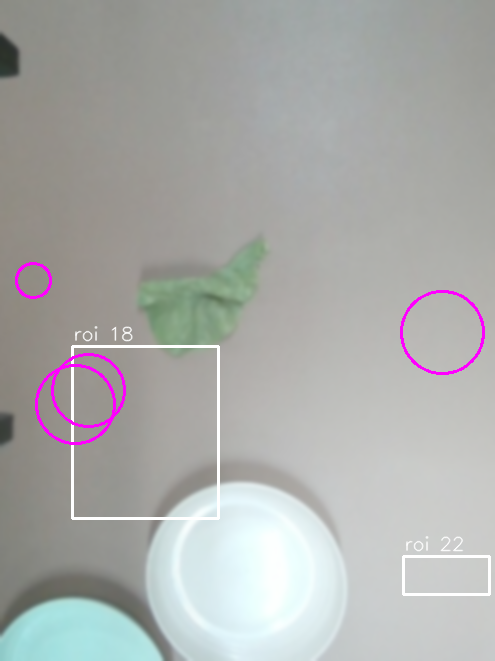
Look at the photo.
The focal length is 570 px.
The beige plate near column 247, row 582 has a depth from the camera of 60 centimetres.
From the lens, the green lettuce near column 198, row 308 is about 57 centimetres away.
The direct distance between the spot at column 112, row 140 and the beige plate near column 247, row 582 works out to 48 centimetres.
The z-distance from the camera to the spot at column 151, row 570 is 59 centimetres.
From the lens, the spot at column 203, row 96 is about 57 centimetres away.
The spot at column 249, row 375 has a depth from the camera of 59 centimetres.
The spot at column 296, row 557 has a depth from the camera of 60 centimetres.
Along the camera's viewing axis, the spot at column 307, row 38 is 56 centimetres out.
